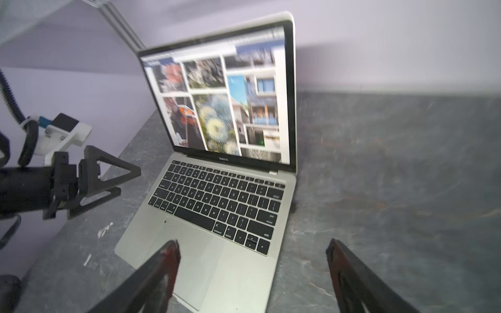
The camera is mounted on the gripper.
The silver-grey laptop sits 23 cm from the gripper's fingertips.
